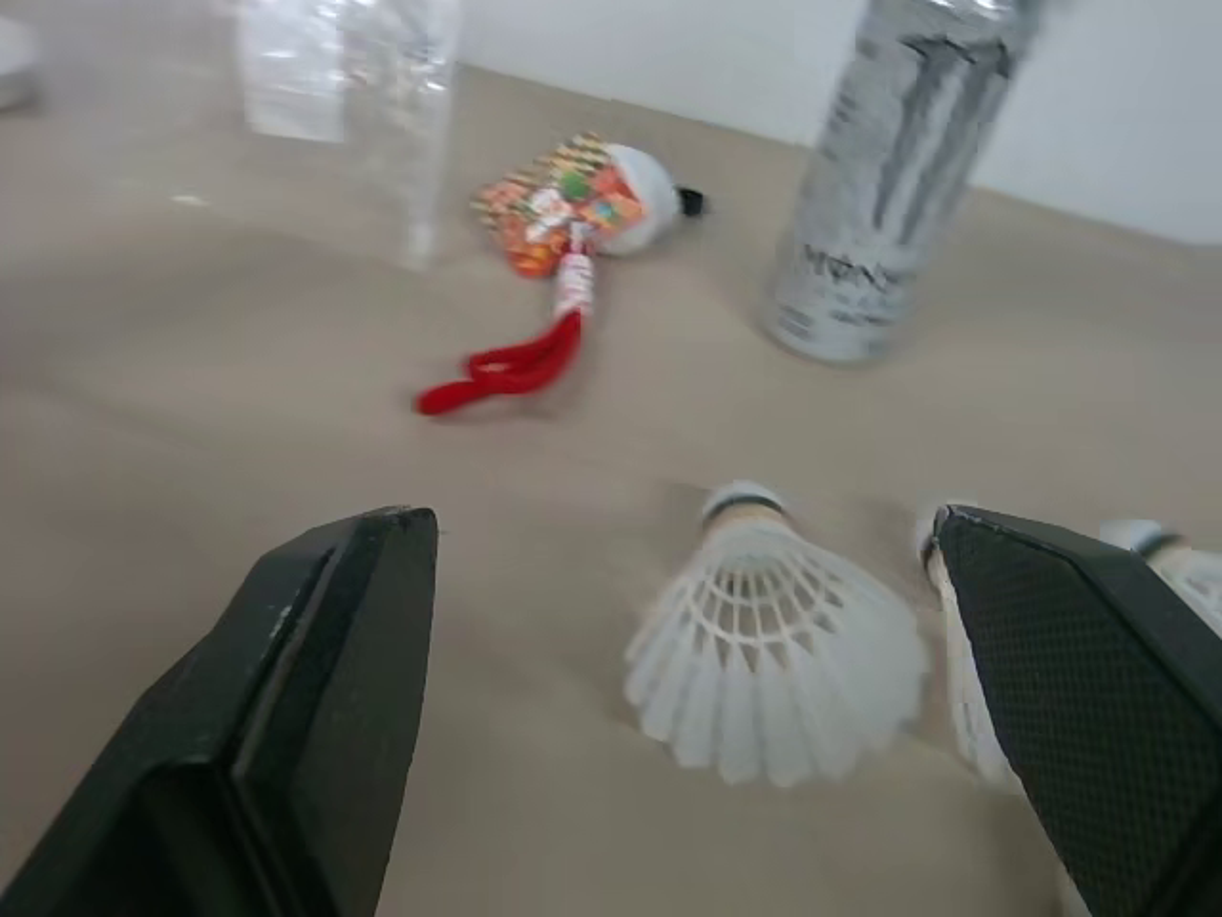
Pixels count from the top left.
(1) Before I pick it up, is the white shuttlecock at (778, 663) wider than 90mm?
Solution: Nope.
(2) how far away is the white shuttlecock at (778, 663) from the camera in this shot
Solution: 0.198m.
